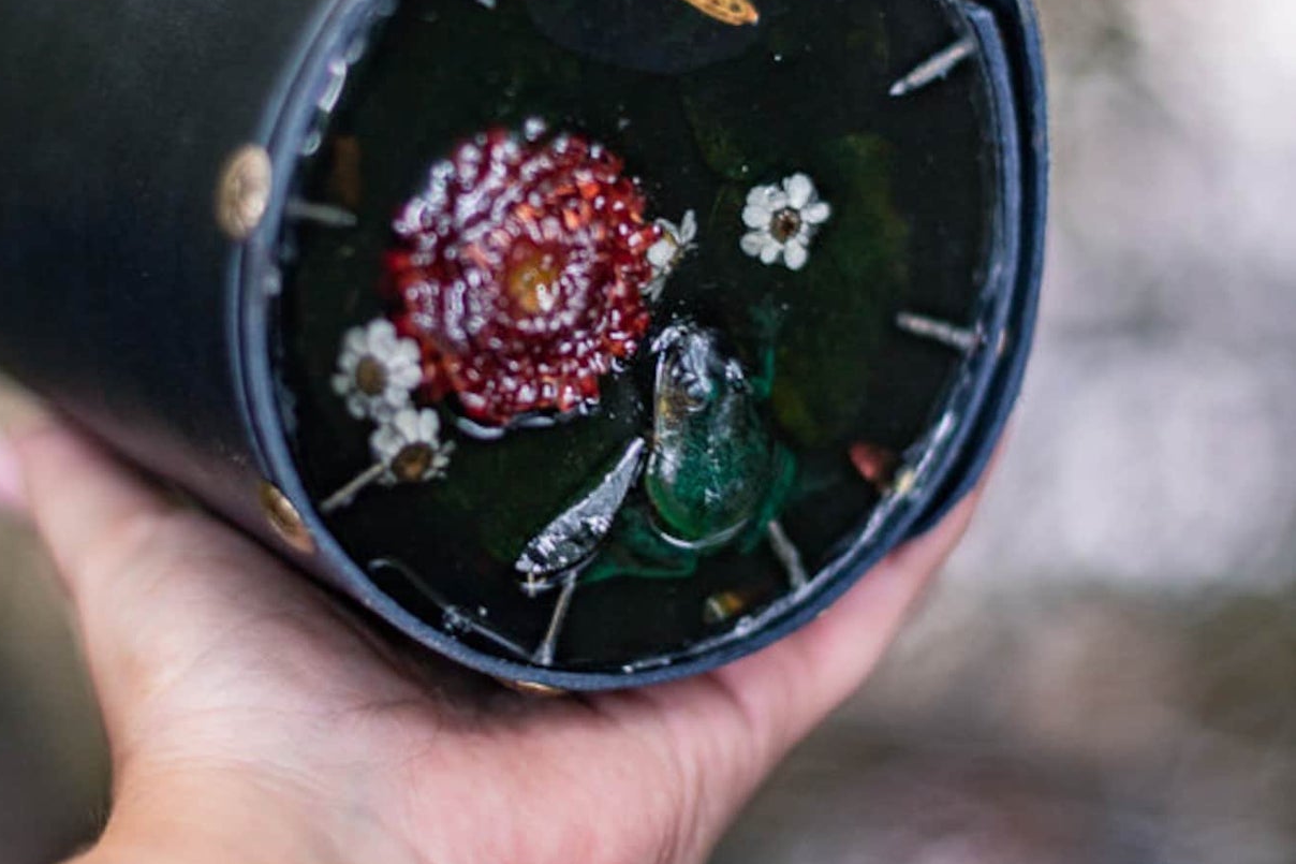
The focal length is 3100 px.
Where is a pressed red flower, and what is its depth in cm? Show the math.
Location: (523, 272)
Endpoints: (490, 425), (553, 132)
Apparent size = sqrt((553 - 490)^2 + (425 - 132)^2) = 300 px
True size ≈ 3.7 cm
Depth = focal length * true size / apparent size = 3100 * 3.7 / 300 = 38.2 cm
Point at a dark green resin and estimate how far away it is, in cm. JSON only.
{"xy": [718, 316], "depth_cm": 40.3}
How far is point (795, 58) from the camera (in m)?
0.398
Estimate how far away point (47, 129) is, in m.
0.416
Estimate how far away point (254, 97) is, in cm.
37.2
